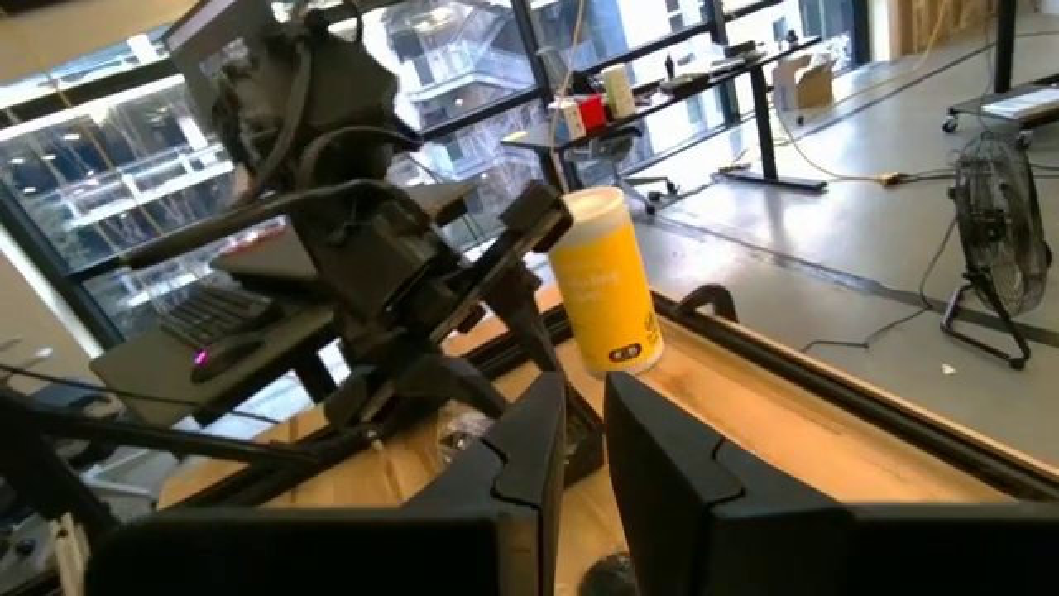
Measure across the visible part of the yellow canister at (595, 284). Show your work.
Real size ≈ 9.9 cm
Edges: (561, 293), (645, 272)
Size in pixels = √((645 - 561)² + (293 - 272)²) = 87 px
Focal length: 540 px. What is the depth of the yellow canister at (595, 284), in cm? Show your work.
Distance from the camera = focal length · real size / size in pixels = 540 · 9.9 / 87 = 61.4 cm
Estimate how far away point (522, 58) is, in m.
3.69
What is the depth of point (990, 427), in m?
1.39
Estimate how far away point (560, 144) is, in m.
2.33
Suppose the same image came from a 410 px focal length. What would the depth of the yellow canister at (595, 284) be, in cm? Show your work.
Distance from the camera = focal length · real size / size in pixels = 410 · 9.9 / 87 = 46.7 cm
